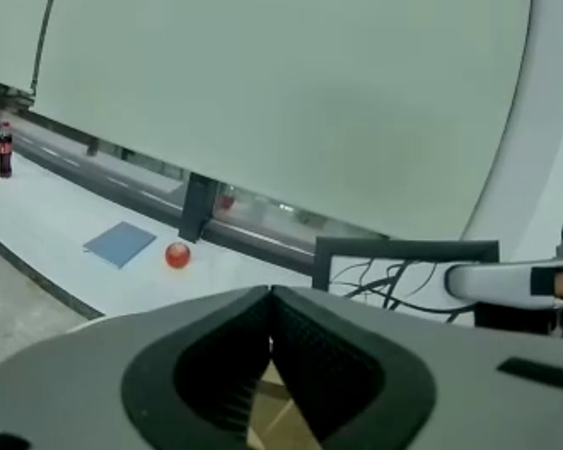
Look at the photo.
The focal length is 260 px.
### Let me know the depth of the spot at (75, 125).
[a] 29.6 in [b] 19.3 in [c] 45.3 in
a

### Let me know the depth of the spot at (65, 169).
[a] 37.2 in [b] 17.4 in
a

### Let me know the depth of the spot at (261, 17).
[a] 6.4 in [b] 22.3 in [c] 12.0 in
b

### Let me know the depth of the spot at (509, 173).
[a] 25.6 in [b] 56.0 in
a

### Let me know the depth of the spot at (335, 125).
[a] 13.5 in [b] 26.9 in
b

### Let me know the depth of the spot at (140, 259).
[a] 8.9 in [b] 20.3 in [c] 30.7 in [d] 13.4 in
c

